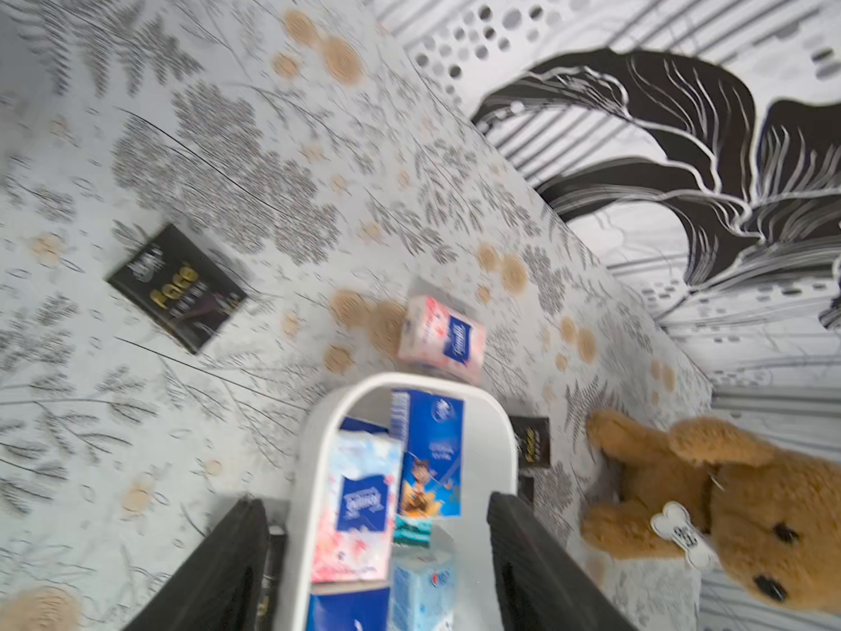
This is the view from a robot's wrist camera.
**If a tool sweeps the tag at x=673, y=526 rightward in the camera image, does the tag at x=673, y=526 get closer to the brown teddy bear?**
yes

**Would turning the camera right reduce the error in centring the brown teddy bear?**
yes

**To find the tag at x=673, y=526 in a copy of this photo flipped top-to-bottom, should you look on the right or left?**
right

